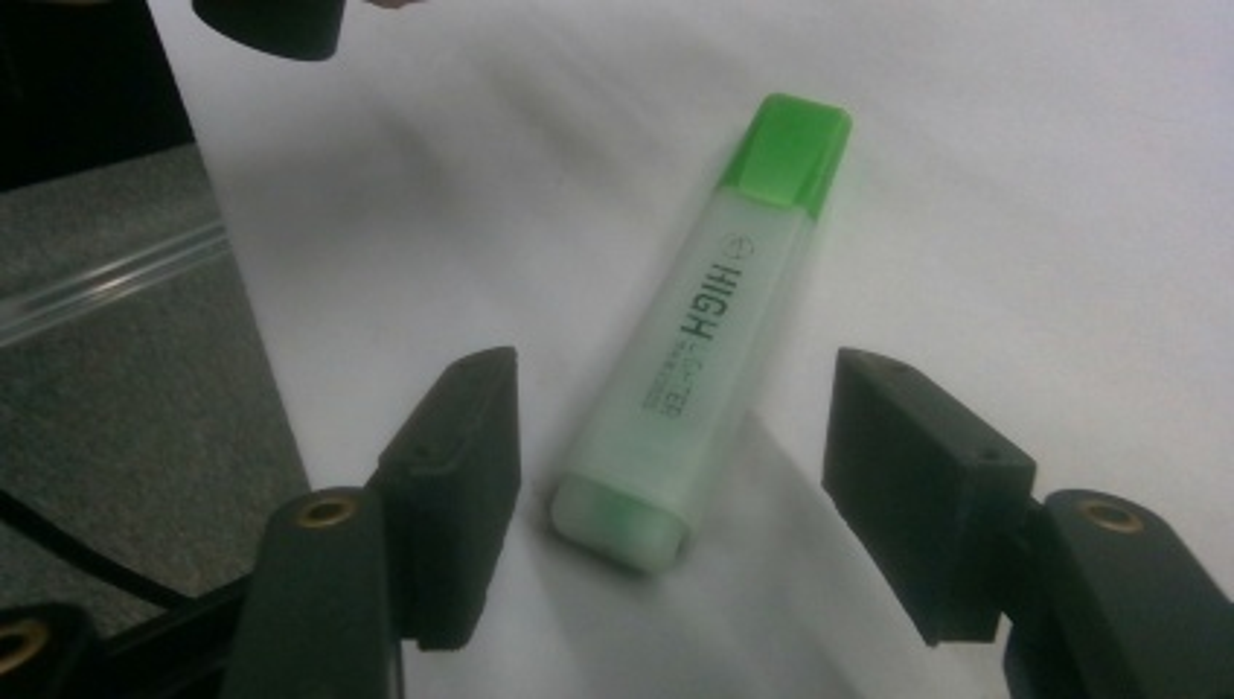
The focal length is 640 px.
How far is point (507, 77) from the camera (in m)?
0.18
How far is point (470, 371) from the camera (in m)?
0.09
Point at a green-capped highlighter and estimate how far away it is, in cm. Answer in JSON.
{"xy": [650, 449], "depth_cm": 10.2}
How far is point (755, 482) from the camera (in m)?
0.11
